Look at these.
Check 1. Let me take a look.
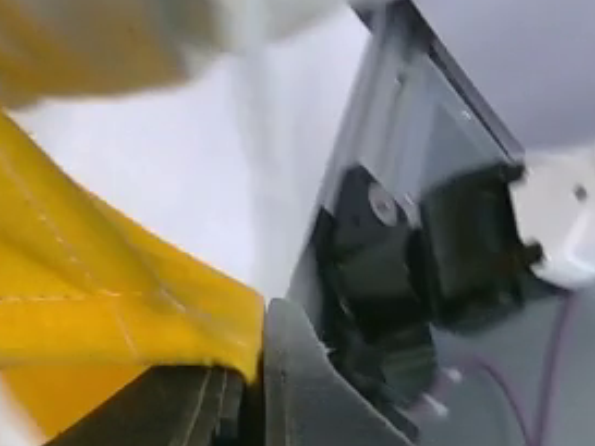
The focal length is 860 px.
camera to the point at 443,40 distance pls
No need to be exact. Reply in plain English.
74 cm.
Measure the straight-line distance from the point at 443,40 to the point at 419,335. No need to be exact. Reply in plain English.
The distance is about 30 cm.
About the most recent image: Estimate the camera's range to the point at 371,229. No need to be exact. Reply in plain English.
60 cm or so.
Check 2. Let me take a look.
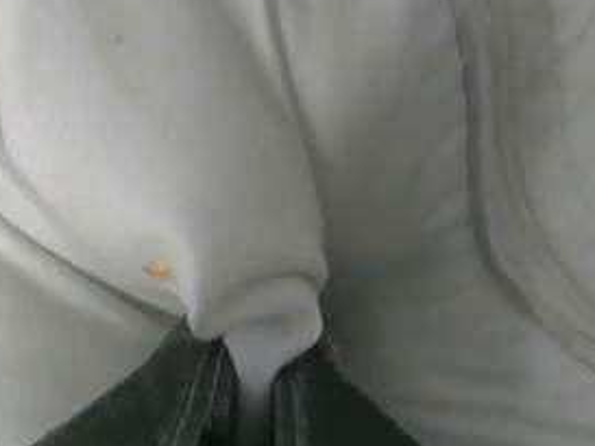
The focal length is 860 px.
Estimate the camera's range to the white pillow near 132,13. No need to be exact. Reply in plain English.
Around 12 cm.
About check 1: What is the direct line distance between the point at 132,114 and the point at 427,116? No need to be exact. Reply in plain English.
~33 cm
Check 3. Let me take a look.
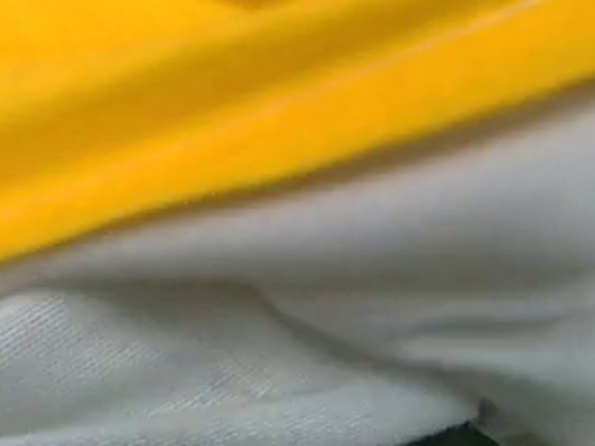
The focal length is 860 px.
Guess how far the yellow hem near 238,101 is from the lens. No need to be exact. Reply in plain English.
The depth is 7 cm.
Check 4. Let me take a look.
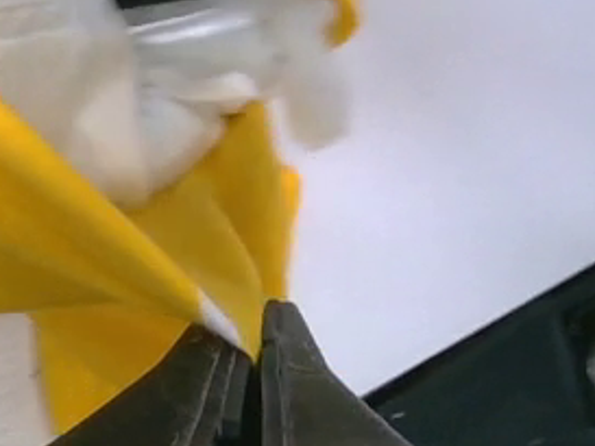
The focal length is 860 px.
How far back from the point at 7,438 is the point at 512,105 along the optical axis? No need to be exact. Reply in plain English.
Around 14 cm deeper.
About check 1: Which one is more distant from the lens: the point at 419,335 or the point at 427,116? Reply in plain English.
The point at 427,116, I'd say.
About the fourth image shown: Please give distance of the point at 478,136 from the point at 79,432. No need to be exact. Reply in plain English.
37 cm or so.
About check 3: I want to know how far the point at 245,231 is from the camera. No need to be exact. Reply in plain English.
7 cm, roughly.
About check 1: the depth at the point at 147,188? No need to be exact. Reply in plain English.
Its depth is about 46 cm.
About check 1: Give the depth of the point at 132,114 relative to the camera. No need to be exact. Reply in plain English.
Around 47 cm.
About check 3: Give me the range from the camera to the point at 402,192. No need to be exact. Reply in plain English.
That's 7 cm.
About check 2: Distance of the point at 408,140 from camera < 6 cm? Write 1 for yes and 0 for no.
0
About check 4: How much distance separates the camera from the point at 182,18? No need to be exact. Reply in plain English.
Looks like 24 cm.
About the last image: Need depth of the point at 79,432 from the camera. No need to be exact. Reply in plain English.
Somewhere near 9 cm.
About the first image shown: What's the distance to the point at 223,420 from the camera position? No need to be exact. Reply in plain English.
About 9 cm from the camera.
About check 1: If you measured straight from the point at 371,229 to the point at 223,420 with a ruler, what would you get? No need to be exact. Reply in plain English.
Roughly 51 cm in a straight line.
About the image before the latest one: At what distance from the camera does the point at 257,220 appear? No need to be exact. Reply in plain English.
I'd estimate 7 cm.
